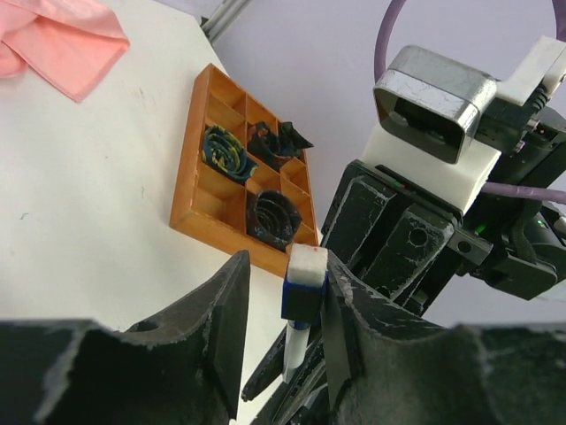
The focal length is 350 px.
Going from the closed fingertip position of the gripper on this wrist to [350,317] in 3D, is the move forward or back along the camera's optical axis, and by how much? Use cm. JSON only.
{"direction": "back", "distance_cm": 6.8}

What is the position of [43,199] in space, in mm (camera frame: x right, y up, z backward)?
(-242, 12, -338)

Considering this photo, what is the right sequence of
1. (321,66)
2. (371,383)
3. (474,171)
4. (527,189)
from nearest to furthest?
(371,383), (474,171), (527,189), (321,66)

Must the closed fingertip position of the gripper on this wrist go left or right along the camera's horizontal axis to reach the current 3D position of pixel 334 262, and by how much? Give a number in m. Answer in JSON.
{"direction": "right", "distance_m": 0.019}

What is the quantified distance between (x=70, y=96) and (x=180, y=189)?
17.3cm

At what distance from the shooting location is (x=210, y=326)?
0.076 meters

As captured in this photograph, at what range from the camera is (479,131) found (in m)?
0.143

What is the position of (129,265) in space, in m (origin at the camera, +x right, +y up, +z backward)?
(-0.173, -0.058, -0.375)

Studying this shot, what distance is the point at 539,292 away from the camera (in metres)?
0.244

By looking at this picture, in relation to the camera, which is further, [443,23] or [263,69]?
[263,69]

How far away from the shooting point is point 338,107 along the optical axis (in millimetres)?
734

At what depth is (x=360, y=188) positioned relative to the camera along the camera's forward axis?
0.166m

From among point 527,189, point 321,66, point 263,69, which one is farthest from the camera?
point 263,69

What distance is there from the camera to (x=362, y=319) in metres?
0.077

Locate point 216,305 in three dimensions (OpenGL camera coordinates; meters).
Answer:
(-0.018, -0.024, -0.088)

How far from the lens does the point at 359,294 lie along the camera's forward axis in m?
0.095

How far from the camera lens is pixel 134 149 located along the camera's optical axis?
1.506 feet

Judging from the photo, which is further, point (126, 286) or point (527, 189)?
point (126, 286)

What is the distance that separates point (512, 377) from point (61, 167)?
1.420 feet

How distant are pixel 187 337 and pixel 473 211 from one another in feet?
0.775

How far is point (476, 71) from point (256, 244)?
0.387 metres

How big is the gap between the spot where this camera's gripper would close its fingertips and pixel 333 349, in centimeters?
5.2

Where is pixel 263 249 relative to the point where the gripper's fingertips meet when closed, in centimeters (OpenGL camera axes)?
(-3.2, -3.4, -34.6)

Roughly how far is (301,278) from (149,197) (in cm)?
37.3

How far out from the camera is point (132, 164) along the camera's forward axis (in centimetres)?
44.4

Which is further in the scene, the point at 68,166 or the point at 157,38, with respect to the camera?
the point at 157,38

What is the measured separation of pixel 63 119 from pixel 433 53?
1.363 feet
